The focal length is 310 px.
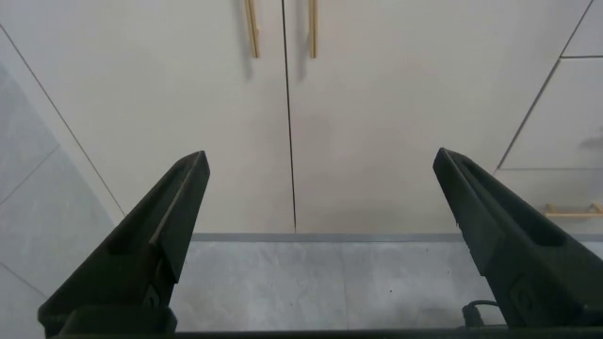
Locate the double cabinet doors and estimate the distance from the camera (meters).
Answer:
[287, 104], 0.471 meters

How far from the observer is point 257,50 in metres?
0.414

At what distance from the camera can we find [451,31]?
40.0cm

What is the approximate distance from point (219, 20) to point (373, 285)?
649 mm

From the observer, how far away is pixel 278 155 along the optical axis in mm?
535

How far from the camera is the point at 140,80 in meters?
0.448

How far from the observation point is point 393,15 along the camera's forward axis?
387mm

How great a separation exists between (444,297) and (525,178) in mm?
333

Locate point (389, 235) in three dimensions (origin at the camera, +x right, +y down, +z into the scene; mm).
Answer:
(197, 143, 693)

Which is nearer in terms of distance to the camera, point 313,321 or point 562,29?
point 562,29

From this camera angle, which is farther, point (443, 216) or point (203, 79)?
point (443, 216)

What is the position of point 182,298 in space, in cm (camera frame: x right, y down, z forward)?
(-28.5, 30.0, 72.8)

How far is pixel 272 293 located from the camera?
0.731 m

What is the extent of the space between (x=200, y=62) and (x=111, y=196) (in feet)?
1.211

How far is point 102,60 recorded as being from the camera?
42.9 cm

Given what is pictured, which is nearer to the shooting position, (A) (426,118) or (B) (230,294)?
(A) (426,118)

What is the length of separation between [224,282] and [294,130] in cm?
45.4

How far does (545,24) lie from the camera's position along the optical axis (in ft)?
1.294
